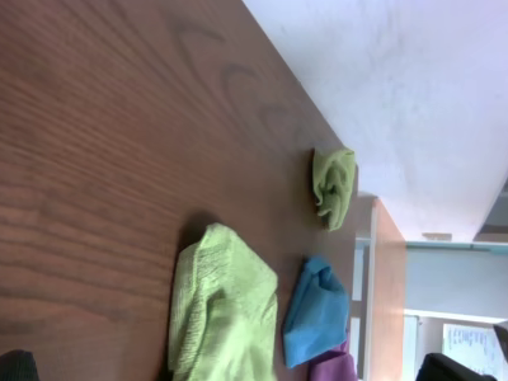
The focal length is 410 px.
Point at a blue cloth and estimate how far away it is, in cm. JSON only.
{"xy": [314, 333], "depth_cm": 61.3}
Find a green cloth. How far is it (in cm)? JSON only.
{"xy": [224, 292], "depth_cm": 39.8}
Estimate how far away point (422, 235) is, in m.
2.218
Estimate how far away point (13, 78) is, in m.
0.223
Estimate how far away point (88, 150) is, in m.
0.273
